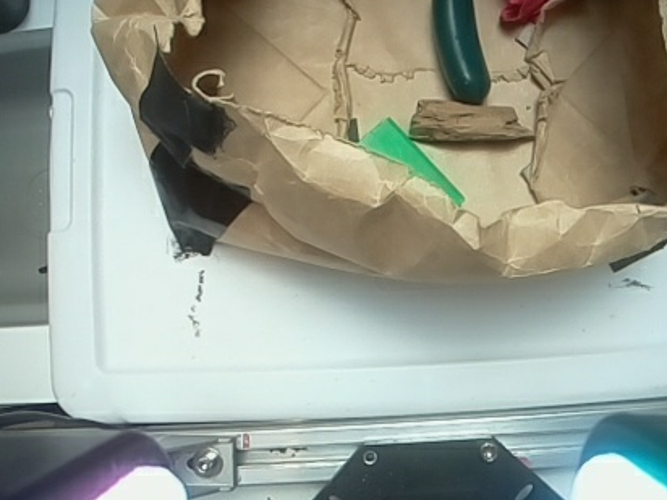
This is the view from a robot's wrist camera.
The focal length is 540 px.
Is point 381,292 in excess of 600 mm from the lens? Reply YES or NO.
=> NO.
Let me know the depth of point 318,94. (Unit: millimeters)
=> 306 mm.
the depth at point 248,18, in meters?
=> 0.313 m.
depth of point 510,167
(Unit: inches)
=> 11.4 in.
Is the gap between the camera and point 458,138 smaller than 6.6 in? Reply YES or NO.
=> NO.
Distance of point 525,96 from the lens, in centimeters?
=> 29.6 cm.
